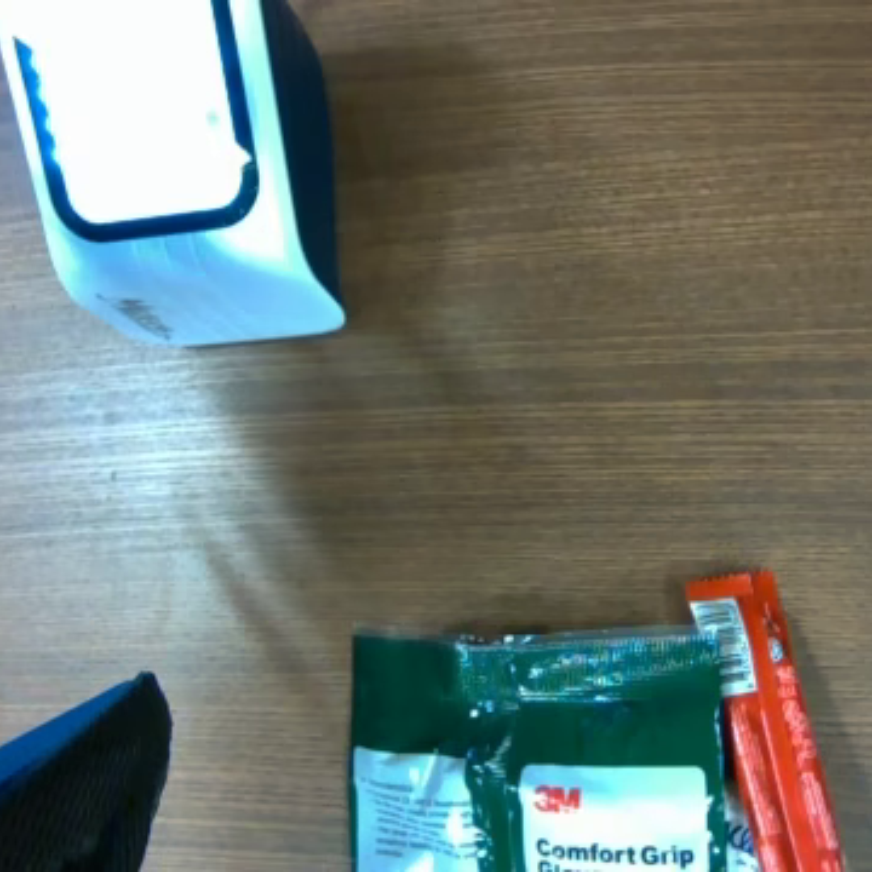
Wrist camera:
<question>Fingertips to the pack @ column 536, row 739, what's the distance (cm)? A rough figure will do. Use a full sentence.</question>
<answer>Distance from the claw tips to the pack @ column 536, row 739 is estimated at 18 centimeters.</answer>
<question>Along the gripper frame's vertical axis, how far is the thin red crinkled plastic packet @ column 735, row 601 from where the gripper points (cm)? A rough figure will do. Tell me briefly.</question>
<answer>Move 9 centimeters down.</answer>
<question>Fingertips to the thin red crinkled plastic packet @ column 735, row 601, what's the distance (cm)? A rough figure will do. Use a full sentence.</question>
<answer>Distance from the claw tips to the thin red crinkled plastic packet @ column 735, row 601 is estimated at 19 centimeters.</answer>
